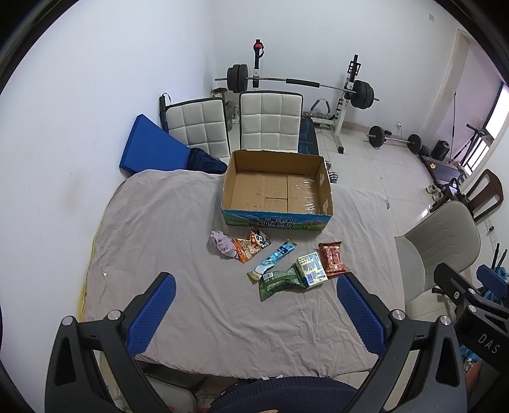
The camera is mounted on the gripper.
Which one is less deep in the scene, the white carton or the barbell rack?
The white carton
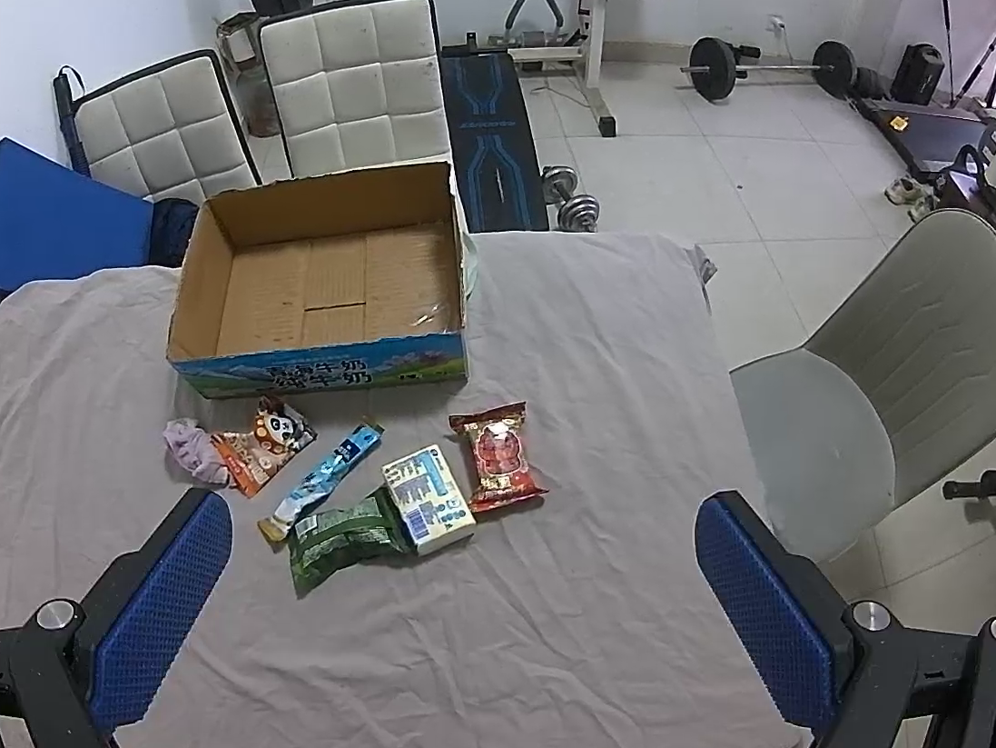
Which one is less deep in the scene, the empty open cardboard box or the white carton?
The white carton
